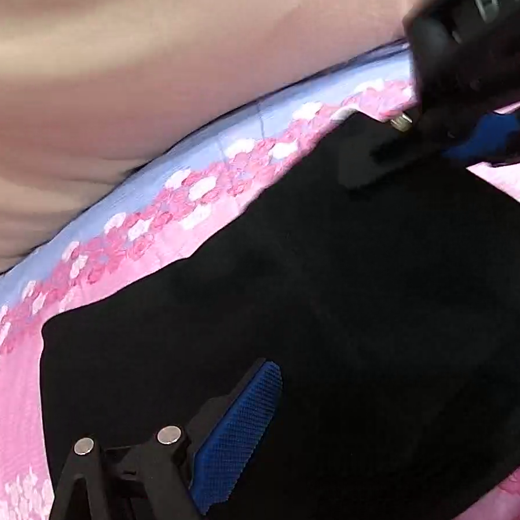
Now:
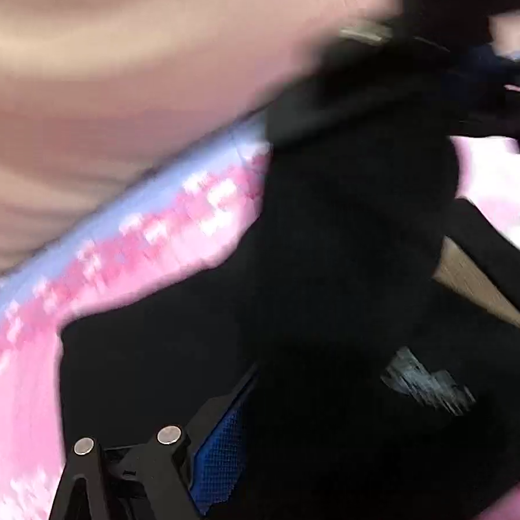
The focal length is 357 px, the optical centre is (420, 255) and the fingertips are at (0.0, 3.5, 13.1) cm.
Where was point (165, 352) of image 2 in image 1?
[142, 347]
